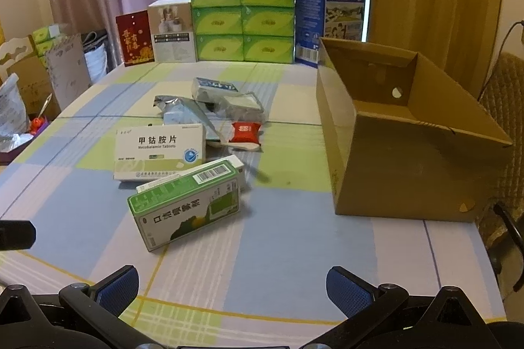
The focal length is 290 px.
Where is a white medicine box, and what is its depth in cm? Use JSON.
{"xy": [160, 152], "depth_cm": 35.3}
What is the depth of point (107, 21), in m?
1.415
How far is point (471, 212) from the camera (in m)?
0.273
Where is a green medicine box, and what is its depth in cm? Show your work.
Position in the image: (188, 205)
Edges: (137, 225), (238, 181)
Size in pixels = √((238 − 137)² + (225 − 181)²) = 110 px
True size ≈ 11.0 cm
Depth = focal length × true size / size in pixels = 290 × 11.0 / 110 = 29.0 cm
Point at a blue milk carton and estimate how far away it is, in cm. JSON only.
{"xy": [329, 9], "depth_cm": 55.9}
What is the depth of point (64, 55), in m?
1.114
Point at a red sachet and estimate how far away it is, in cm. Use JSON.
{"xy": [245, 132], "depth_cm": 41.8}
